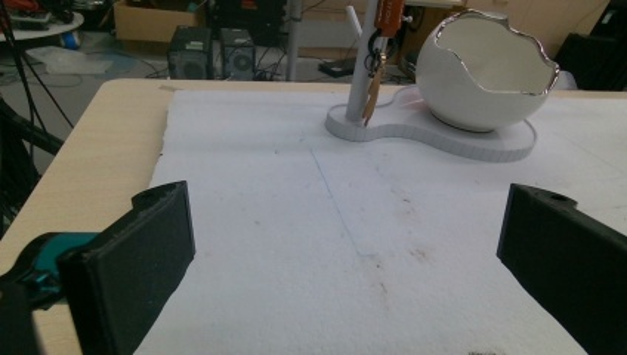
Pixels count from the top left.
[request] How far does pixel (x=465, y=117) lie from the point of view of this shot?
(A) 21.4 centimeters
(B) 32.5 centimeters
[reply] (B) 32.5 centimeters
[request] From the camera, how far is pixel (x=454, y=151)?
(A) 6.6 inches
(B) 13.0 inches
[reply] (B) 13.0 inches
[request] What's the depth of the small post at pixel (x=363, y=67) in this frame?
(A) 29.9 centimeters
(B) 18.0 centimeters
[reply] (A) 29.9 centimeters
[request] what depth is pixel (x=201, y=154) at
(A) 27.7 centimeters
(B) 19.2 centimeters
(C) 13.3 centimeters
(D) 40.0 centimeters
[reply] (A) 27.7 centimeters
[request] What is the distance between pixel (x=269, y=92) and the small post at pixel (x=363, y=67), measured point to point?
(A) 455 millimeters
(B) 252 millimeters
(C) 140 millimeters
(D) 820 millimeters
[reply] (C) 140 millimeters
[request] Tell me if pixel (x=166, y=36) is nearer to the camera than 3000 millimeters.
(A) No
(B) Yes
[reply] (B) Yes
